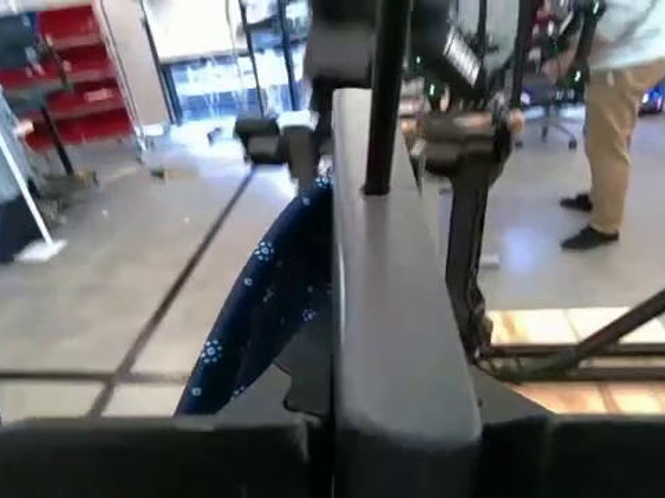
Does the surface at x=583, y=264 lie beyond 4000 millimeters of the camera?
no
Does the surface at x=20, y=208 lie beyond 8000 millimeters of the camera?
no
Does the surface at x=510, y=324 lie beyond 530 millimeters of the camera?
yes
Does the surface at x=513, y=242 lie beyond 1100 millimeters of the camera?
yes
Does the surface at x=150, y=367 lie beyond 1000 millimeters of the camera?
yes
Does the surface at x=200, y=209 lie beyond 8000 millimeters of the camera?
no
